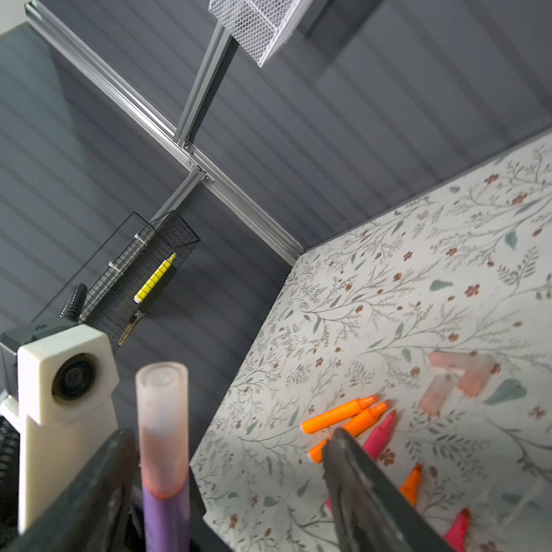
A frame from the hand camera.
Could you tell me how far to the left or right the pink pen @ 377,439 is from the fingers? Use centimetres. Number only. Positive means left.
-15.7
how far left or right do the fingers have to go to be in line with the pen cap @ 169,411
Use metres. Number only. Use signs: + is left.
+0.016
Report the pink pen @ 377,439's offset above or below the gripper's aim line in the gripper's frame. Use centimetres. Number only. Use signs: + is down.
+20.8
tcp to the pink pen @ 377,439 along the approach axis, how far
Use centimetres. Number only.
15.1
